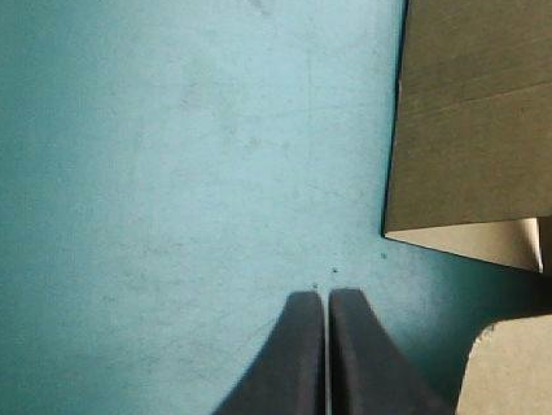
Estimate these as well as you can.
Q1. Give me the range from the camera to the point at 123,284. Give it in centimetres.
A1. It's roughly 30.1 centimetres from the lens.

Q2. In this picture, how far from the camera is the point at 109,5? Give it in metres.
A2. It's about 0.327 metres away.

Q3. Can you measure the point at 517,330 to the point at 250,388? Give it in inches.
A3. About 8.0 inches, straight-line.

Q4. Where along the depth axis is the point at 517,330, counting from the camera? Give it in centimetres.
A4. It's 26.0 centimetres away.

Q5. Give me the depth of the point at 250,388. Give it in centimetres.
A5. It's about 8.5 centimetres away.

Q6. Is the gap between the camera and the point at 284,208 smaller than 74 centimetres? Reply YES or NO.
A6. YES.

